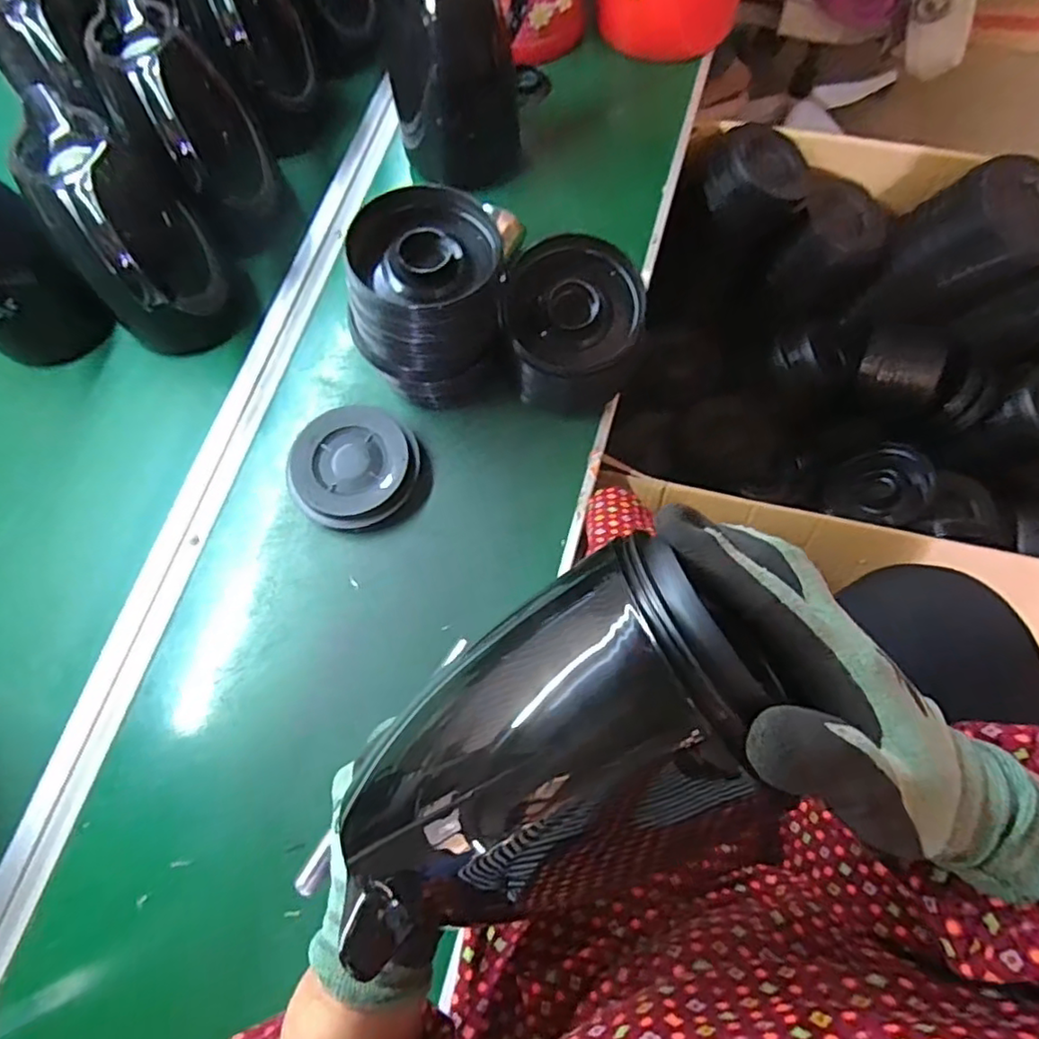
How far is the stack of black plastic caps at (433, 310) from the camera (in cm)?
55.9
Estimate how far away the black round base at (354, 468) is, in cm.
58.8
